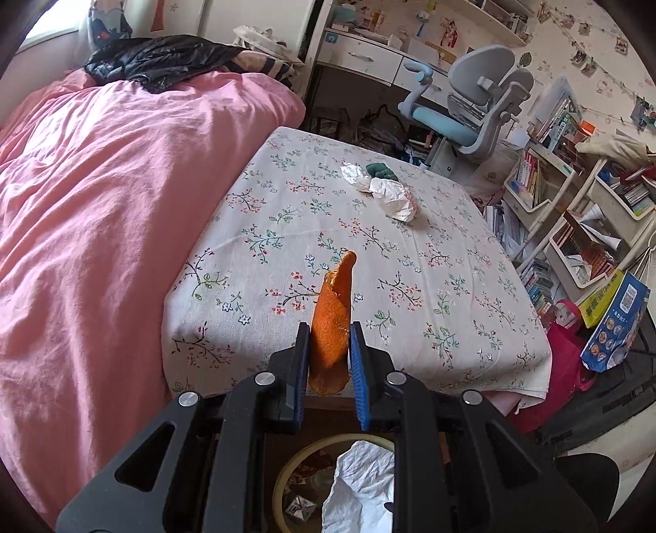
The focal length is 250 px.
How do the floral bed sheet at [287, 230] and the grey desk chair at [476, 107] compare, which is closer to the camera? the floral bed sheet
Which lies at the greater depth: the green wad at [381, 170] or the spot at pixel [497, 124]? the spot at pixel [497, 124]
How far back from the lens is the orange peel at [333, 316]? 11.9 centimeters
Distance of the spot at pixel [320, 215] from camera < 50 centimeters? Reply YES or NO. YES
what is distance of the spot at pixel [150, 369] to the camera 15.7 centimeters
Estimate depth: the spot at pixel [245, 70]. 61.1 centimeters
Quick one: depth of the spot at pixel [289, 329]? 19.9 centimeters
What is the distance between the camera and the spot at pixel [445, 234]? 39.0 centimeters
